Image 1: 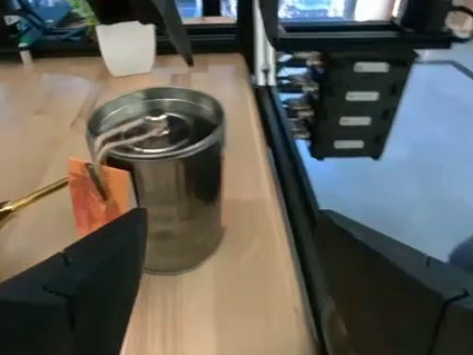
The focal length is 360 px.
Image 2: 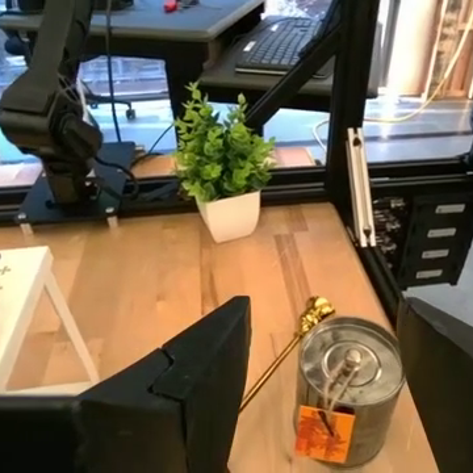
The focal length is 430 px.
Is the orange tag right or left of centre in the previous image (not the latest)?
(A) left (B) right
A

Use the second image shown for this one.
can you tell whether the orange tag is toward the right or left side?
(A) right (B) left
A

